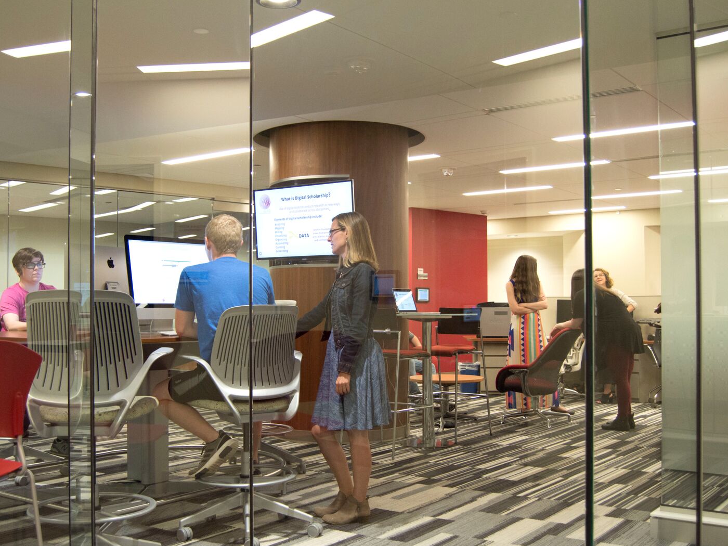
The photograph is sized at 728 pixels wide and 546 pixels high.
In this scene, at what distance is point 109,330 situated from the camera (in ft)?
8.65

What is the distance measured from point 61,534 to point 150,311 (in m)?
1.03

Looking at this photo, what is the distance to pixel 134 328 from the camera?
2653 millimetres

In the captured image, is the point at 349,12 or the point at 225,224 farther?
the point at 349,12

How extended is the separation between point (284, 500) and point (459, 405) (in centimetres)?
83

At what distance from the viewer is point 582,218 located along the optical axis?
1847 mm

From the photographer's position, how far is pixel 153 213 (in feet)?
8.38

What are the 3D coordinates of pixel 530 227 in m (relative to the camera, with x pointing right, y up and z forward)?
(0.54, 0.15, 2.43)

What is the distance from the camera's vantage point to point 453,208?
112 inches

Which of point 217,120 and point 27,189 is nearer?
point 217,120

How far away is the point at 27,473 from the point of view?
241 centimetres

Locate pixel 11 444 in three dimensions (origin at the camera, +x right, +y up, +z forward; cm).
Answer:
(-162, -79, 327)

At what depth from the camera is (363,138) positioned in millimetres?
3301

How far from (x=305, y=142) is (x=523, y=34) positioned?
3.42 feet

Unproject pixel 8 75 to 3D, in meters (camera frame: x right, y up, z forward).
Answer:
(-1.83, 1.02, 3.72)

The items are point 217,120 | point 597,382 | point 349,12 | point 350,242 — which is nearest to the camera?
point 597,382

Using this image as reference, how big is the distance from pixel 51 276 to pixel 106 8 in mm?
1324

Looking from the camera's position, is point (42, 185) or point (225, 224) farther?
point (42, 185)

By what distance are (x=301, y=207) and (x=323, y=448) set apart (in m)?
1.06

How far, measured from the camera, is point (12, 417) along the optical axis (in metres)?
2.19

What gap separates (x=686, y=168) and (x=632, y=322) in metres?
0.43

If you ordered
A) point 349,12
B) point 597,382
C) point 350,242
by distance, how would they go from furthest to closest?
point 349,12 → point 350,242 → point 597,382

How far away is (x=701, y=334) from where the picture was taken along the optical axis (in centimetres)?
195
